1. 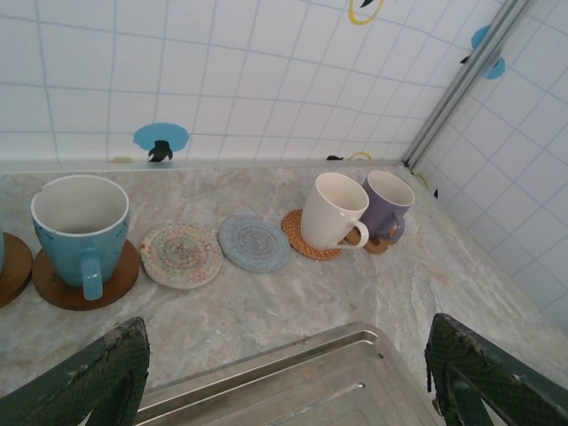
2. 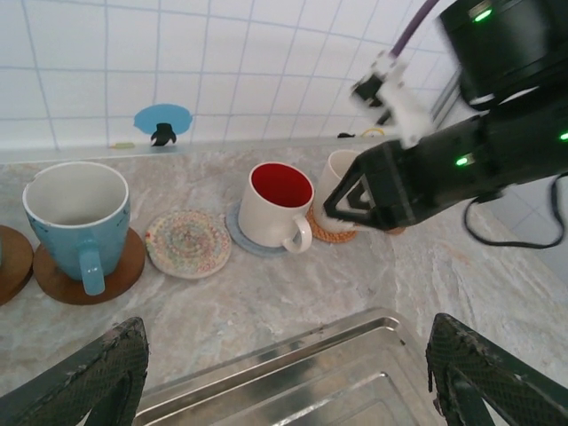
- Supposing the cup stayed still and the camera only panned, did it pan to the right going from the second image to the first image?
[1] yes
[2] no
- [1]
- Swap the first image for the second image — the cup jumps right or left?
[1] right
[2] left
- [1]
